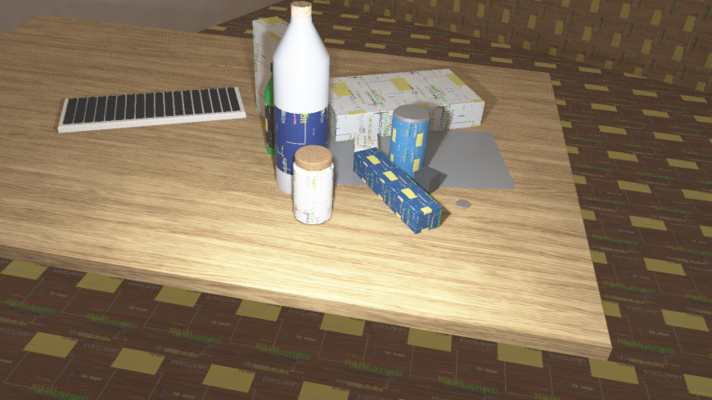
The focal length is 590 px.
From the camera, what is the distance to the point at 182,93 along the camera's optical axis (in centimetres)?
127.7

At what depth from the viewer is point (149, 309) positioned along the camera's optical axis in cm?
205.8

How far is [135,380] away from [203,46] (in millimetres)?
1027

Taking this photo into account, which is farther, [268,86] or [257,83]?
[257,83]

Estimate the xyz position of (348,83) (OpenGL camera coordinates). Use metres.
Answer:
(-0.017, 0.247, -1.265)

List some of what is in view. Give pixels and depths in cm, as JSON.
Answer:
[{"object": "keyboard", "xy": [150, 109], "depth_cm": 121.0}, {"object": "bottle", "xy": [299, 92], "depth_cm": 90.3}, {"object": "block", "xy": [427, 179], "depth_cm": 101.7}, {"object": "can", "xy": [409, 137], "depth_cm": 101.6}]

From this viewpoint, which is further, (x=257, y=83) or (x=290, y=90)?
(x=257, y=83)

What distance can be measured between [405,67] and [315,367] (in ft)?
3.229

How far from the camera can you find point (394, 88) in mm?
1256

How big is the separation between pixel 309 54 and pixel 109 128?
508mm

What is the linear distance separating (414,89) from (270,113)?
345mm

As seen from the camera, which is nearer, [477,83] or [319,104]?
[319,104]

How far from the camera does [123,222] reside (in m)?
0.929

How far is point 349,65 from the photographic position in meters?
1.500

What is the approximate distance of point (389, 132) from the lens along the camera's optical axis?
3.928 feet

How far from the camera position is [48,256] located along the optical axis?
0.866 m

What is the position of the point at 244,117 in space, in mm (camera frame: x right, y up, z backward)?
(-232, 171, -1232)

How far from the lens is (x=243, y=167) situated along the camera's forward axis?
42.45 inches
